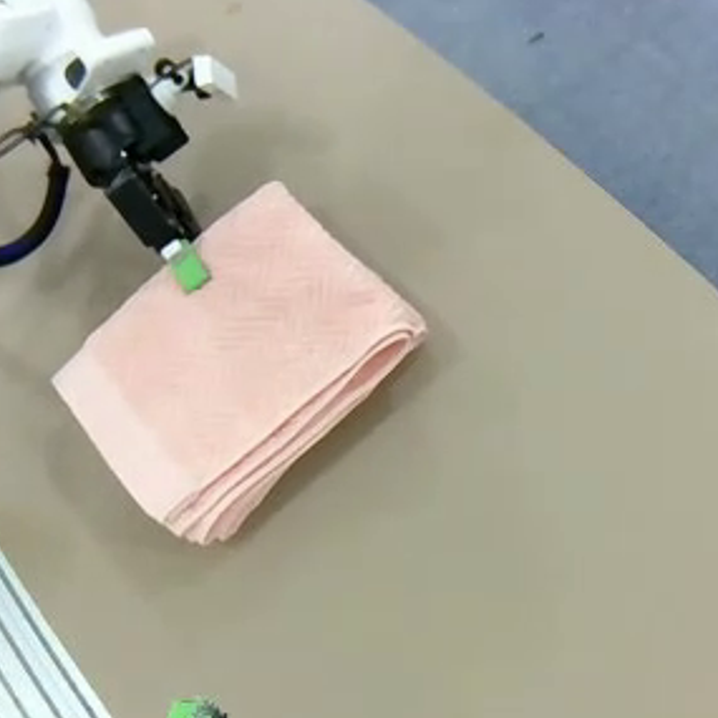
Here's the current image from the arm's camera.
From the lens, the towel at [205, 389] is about 67.0 cm away.
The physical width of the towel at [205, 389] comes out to 24.5 cm.
